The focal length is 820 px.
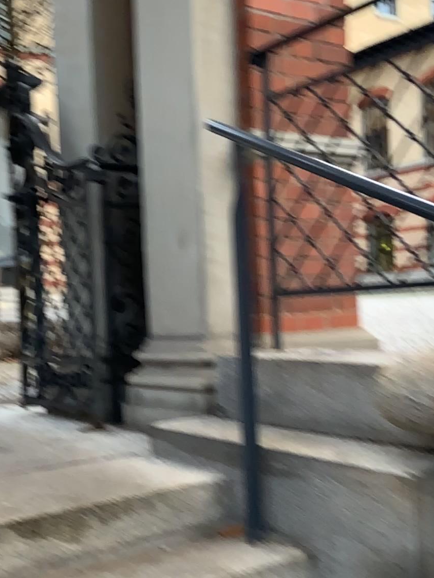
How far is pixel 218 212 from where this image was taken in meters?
2.97

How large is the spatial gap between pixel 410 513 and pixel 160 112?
1.84 meters

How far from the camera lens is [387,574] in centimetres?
185

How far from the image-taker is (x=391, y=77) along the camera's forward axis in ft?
7.77

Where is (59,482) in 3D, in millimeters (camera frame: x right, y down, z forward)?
(-432, 532, 2232)

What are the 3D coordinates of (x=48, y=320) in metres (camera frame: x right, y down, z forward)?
(-0.78, 0.14, 3.77)

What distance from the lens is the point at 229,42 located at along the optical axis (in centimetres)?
306

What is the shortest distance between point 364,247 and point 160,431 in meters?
0.88

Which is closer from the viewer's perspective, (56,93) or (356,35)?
(356,35)

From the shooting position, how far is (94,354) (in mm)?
3553

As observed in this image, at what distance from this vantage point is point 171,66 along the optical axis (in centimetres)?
308

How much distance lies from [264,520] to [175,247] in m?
1.21

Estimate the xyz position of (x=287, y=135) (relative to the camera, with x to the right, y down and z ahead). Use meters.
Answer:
(0.26, -0.57, 3.06)

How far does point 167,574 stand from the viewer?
6.32ft

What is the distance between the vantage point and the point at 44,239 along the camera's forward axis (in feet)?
12.5

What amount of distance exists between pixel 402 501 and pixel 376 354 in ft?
1.88

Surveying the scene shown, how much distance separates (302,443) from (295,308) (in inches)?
38.6

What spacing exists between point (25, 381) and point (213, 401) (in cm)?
139

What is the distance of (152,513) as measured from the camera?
2.20 metres
